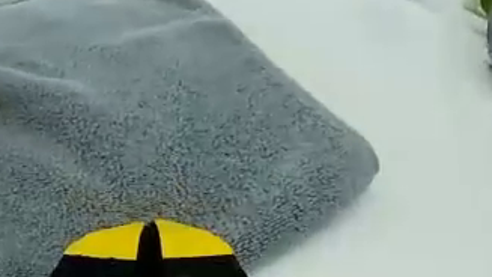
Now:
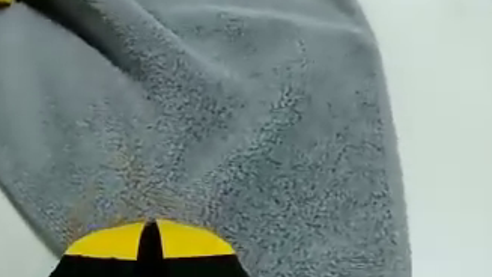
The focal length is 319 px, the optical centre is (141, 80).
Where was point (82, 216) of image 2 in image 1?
out of view
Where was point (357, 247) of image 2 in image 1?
out of view
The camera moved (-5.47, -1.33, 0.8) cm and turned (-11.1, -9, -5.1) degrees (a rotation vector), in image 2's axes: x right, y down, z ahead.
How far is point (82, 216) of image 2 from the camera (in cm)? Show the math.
In image 1: out of view, so can't triangulate
Depth ~ 12.4 cm
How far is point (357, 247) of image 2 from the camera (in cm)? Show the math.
In image 1: out of view, so can't triangulate
Depth ~ 9.6 cm
